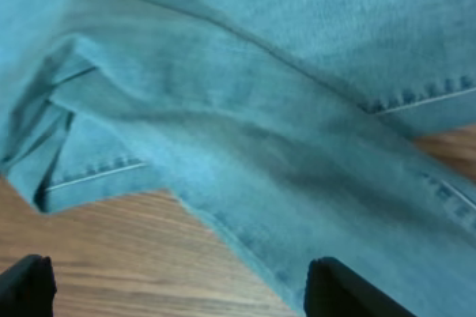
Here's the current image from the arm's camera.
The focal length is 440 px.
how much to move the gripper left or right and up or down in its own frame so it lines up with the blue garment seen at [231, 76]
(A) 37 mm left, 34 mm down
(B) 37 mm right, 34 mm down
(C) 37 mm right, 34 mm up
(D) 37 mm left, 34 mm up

(B)

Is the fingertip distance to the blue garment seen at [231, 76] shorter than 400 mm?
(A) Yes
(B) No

(A)

